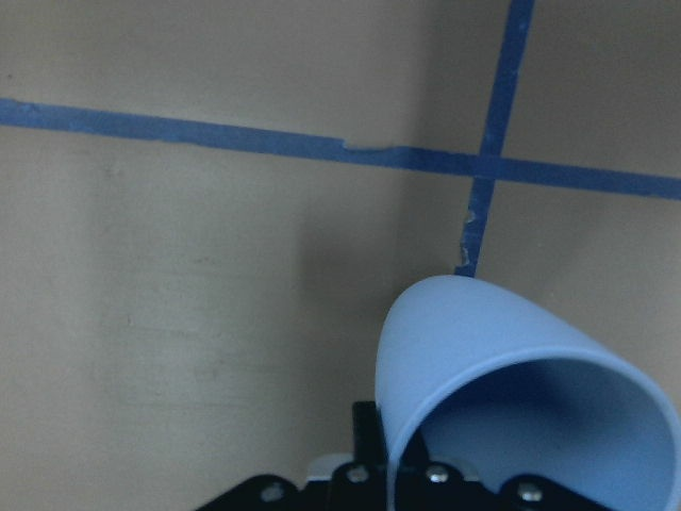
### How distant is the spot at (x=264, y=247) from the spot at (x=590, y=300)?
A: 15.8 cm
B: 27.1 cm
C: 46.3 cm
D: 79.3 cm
A

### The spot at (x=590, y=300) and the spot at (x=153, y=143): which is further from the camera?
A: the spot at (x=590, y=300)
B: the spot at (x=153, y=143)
A

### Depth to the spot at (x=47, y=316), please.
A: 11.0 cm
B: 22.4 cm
B

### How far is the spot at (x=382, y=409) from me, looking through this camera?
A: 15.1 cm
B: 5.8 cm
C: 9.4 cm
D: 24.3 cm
A

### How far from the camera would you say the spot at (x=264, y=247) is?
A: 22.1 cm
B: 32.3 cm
A

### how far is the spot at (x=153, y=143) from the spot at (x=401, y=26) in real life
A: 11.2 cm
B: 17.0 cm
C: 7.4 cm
A

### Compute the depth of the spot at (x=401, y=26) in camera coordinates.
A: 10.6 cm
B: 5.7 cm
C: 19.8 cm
C

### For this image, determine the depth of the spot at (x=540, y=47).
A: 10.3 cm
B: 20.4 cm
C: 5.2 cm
B

